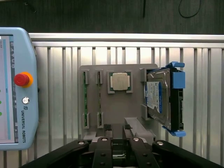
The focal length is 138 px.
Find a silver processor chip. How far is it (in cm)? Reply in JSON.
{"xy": [120, 82], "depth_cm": 35.1}
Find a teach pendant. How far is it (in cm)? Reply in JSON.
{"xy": [17, 88], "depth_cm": 32.5}
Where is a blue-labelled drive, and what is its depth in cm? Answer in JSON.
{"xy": [159, 100], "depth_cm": 25.8}
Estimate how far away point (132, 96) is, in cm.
36.7
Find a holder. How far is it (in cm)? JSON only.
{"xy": [118, 108], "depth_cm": 36.6}
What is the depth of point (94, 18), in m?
1.220
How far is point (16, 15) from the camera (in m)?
1.195
